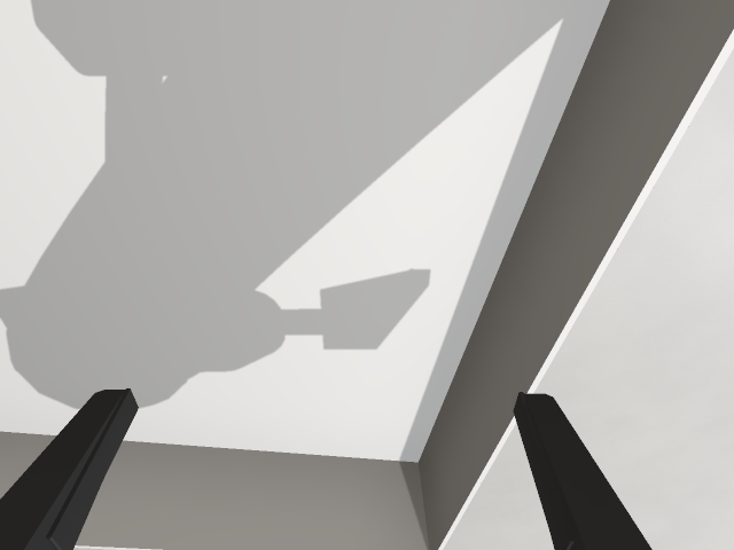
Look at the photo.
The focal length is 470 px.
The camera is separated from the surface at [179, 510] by 216 mm.
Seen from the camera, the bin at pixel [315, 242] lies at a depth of 172 mm.
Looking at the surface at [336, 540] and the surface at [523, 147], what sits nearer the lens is the surface at [523, 147].
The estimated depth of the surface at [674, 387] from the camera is 231 mm.
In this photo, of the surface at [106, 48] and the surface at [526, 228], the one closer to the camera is the surface at [106, 48].
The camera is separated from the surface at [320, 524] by 222 mm.
